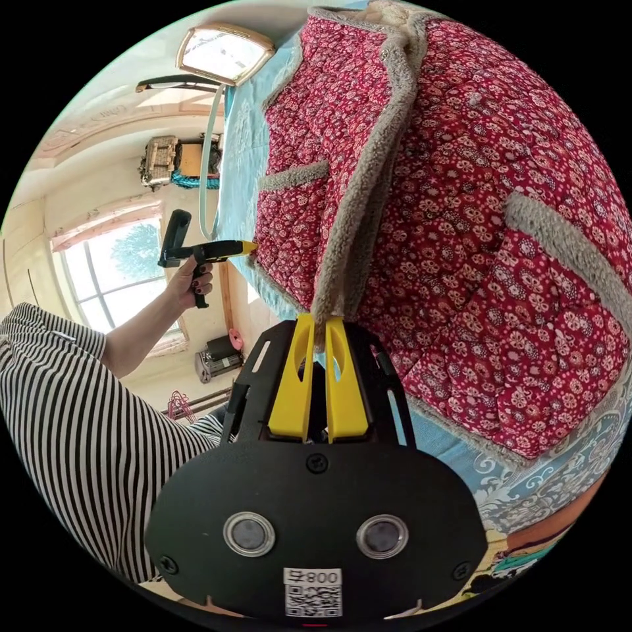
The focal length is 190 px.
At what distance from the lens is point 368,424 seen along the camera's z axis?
61 mm

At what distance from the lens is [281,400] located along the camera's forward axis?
68 millimetres

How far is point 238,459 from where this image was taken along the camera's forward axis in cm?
4.3

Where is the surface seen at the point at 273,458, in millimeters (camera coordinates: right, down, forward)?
(-13, 41, 45)

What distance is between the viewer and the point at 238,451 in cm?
4.5

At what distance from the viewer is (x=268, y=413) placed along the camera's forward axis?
0.209 feet

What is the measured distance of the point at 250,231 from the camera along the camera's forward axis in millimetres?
453

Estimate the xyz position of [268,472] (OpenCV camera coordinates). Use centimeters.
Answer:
(-1.4, 4.3, 4.1)

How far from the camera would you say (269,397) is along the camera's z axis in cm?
6.8

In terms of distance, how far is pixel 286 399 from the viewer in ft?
0.224

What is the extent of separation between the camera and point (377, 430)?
2.28 inches
